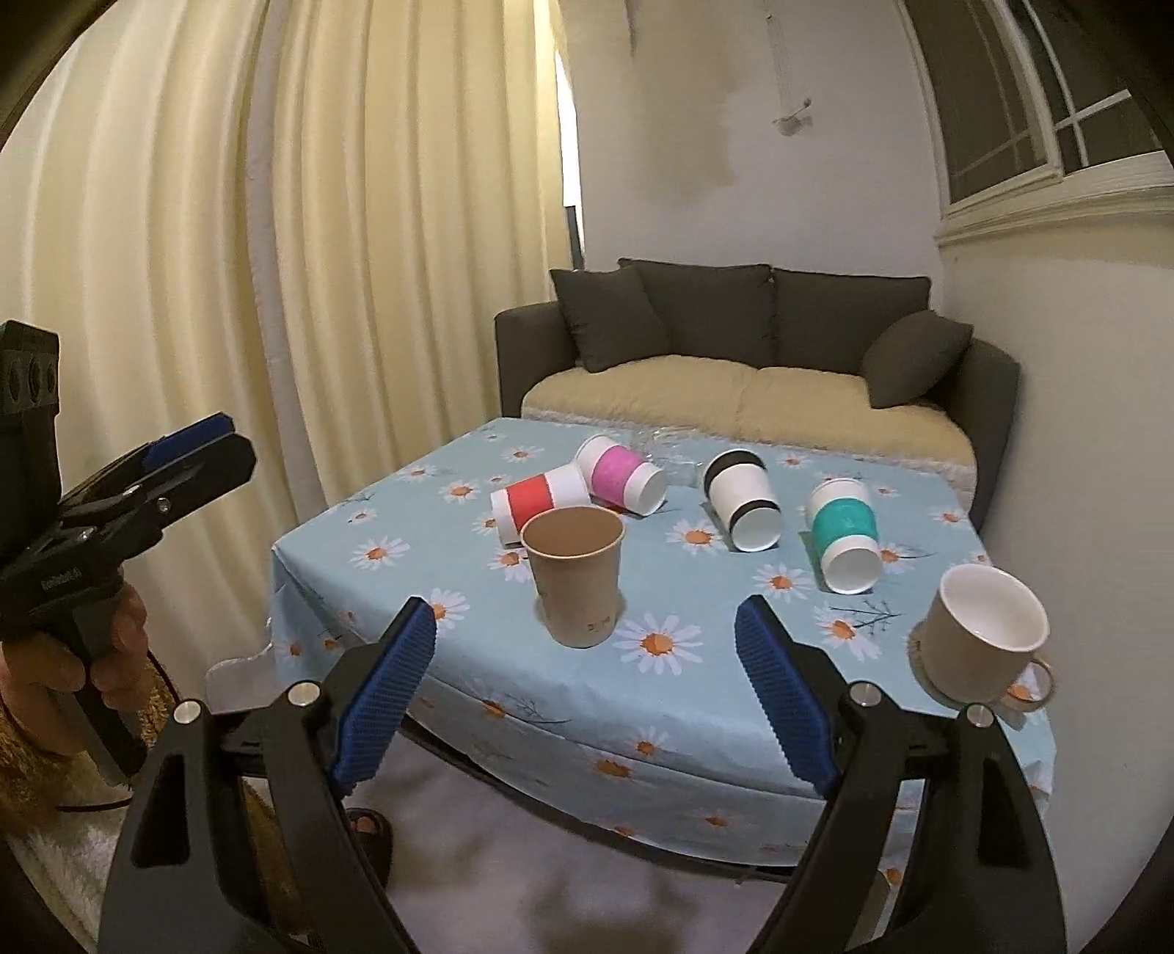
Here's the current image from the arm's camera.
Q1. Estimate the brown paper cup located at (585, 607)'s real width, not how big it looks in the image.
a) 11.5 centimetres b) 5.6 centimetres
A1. b

